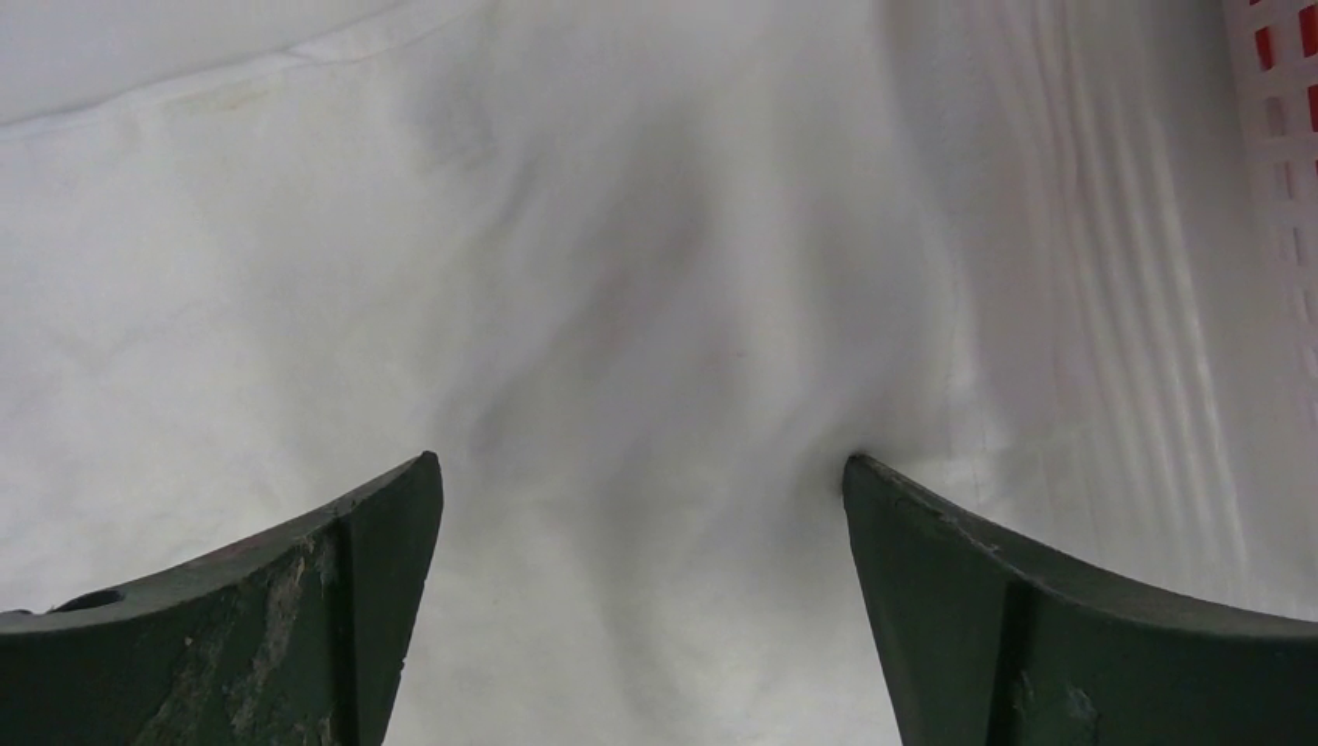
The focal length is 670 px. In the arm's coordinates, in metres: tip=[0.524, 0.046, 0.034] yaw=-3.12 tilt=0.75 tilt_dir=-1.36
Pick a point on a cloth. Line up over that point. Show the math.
Cloth: pixel (653, 513)
Going straight down, the gripper lands at: (648, 460)
Offset right in the picture ≈ 0.001 m
Offset up in the picture ≈ -0.013 m
Picture right, in the arm's axes = (cos(yaw), sin(yaw)) = (cos(-3.12), sin(-3.12)) = (-1.000, -0.022)
Picture up, in the arm's axes = (-sin(yaw), cos(yaw)) = (0.022, -1.000)
Move = offset right × picture right + offset up × picture up = 0.001 × (-1.000, -0.022) + (-0.013) × (0.022, -1.000) = (-0.001, 0.013) m
New position = tip + move = (0.524, 0.046) + (-0.001, 0.013) = (0.523, 0.059) m
Distance to move = √((-0.001)² + 0.013²) = 0.013 m
Lined up already (within 0.02 m)? 0.013 < 0.02, so yes
